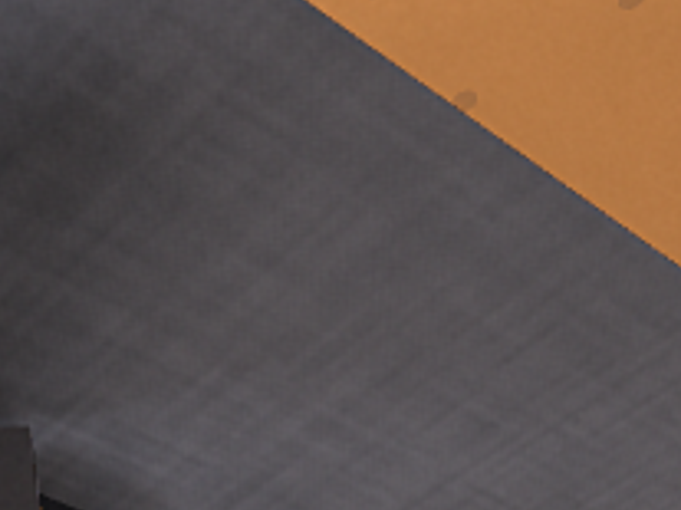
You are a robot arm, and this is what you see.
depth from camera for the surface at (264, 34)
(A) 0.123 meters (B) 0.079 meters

A

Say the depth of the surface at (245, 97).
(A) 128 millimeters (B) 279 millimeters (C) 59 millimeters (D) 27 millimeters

A

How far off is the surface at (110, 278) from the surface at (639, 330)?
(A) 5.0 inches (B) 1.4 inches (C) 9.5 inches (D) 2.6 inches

D

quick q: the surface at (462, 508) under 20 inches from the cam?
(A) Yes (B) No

A

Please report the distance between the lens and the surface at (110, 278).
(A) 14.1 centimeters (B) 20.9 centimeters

A

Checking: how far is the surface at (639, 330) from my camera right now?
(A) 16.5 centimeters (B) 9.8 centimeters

A

